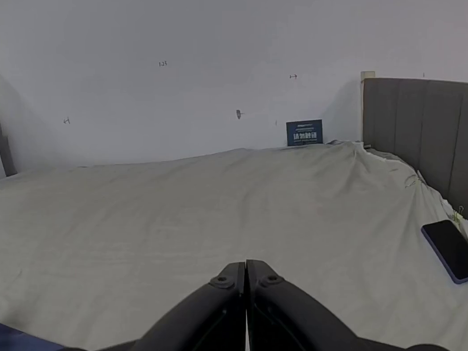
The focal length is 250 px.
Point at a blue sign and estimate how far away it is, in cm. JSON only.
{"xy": [302, 133], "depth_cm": 120.5}
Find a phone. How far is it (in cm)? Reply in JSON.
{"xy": [457, 254], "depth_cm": 34.3}
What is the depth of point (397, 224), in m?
0.470
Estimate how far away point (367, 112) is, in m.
1.018
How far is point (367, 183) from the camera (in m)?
0.668
